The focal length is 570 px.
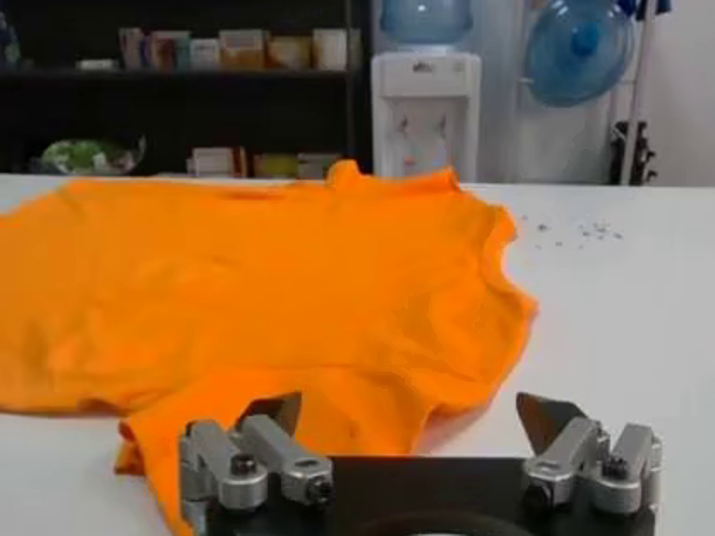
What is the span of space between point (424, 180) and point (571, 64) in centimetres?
96.8

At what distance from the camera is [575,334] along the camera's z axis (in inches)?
14.77

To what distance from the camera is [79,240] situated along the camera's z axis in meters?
0.563

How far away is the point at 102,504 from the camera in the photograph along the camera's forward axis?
259 millimetres

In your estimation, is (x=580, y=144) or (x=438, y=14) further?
(x=580, y=144)

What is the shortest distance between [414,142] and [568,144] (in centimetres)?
62.0

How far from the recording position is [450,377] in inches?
12.88

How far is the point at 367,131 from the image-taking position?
1.891 m

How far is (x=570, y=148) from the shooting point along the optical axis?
6.204 ft

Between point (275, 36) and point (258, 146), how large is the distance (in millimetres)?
373

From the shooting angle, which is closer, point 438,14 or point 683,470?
point 683,470

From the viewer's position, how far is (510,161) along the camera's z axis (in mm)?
1945

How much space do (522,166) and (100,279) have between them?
1.704 m

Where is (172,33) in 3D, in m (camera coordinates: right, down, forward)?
(-0.616, -0.784, 1.930)

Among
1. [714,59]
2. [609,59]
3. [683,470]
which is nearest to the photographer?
[683,470]

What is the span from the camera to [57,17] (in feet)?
6.535

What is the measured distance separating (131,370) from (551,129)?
1.801 meters

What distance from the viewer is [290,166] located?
1.945 metres

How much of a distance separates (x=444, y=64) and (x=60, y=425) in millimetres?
1397

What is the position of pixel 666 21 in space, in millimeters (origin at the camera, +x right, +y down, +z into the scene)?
(948, -757, 1696)

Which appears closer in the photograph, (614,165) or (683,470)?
(683,470)

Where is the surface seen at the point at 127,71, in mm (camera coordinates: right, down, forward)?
(-727, -626, 1839)

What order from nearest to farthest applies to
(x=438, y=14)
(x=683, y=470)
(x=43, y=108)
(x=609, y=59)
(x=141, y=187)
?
(x=683, y=470)
(x=141, y=187)
(x=609, y=59)
(x=438, y=14)
(x=43, y=108)
